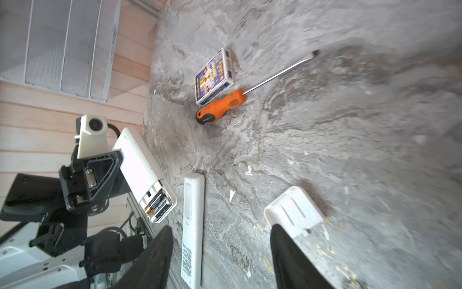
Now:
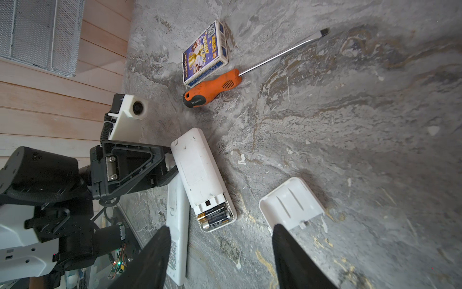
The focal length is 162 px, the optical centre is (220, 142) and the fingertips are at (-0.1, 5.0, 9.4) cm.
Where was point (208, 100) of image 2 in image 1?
[217, 117]
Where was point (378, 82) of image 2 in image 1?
[366, 95]
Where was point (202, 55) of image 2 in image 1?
[212, 78]
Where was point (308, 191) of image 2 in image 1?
[308, 199]
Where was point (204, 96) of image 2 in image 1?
[213, 114]
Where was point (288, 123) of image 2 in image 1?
[288, 136]
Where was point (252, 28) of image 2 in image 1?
[254, 52]
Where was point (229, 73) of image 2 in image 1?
[234, 93]
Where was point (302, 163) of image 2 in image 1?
[302, 173]
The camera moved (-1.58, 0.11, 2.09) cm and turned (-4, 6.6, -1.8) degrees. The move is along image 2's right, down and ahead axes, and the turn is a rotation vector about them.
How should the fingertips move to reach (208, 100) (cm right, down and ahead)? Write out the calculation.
In image 1: (217, 117)
Lens distortion: small
Without the rotation = (217, 117) rotated by (4, -6.6, 1.8) degrees = (199, 105)
Parallax in x = 199 - 208 = -9 px, too small to triangulate
Depth by eye ≈ 24.3 cm
Right of the camera ≈ -1.7 cm
Down from the camera ≈ -5.9 cm
From the fingertips = (right, down, depth) - fingertips = (-1.7, -5.9, 24.3) - (-0.1, 5.0, 9.4) = (-1.6, -10.9, 14.9) cm
If I closed now, would that point be between the fingertips? no
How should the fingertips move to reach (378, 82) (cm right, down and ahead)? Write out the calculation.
In image 1: (366, 95)
Lens distortion: small
Without the rotation = (366, 95) rotated by (4, -6.6, 1.8) degrees = (339, 91)
Parallax in x = 339 - 378 = -39 px
Pixels from centre = 339 - 220 = 119 px
Depth = (focal length * move right - pixels from centre * move ahead) / parallax = (162 * (-1.58) - 119 * 2.09) / (-39) = (-255.96 - 248.71) / (-39) = -504.67 / (-39) = 12.9 cm
Right of the camera ≈ 12.7 cm
Down from the camera ≈ -4.5 cm
From the fingertips = (right, down, depth) - fingertips = (12.7, -4.5, 12.9) - (-0.1, 5.0, 9.4) = (12.8, -9.5, 3.5) cm
If I closed now, would that point be between the fingertips? no
